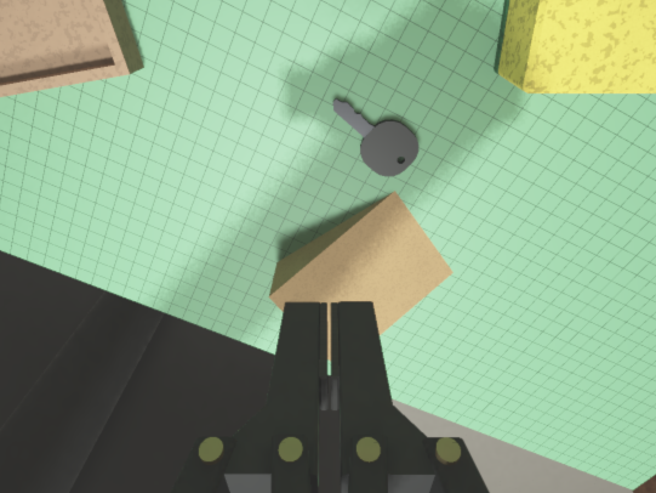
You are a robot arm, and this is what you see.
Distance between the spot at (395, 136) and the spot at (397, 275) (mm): 77 mm
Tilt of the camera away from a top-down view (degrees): 32 deg
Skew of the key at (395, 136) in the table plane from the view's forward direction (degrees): 52 deg
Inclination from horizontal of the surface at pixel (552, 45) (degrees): 0 deg
